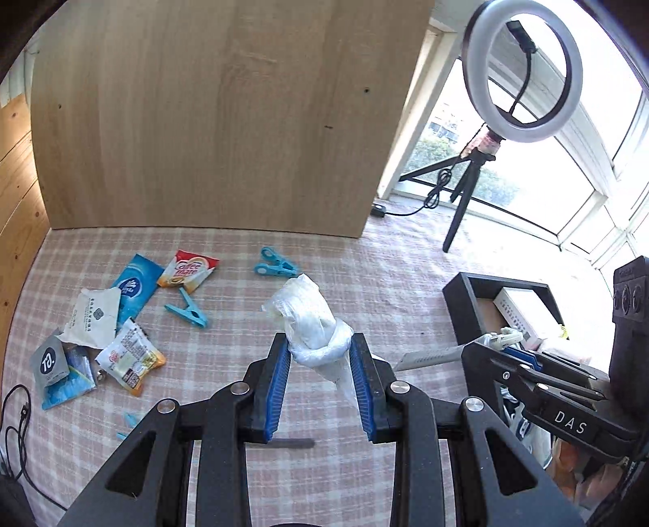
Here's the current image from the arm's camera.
the spot at column 351, row 361 or the spot at column 127, row 168 in front = the spot at column 351, row 361
distance between the spot at column 239, row 360 and the spot at column 283, row 429 = 8.1 cm
farthest of the spot at column 233, row 269 and the spot at column 296, row 427 = the spot at column 233, row 269
the spot at column 283, row 429 depth estimate = 20.2 cm
range the spot at column 127, row 168 to the spot at column 203, row 360 = 25.6 cm
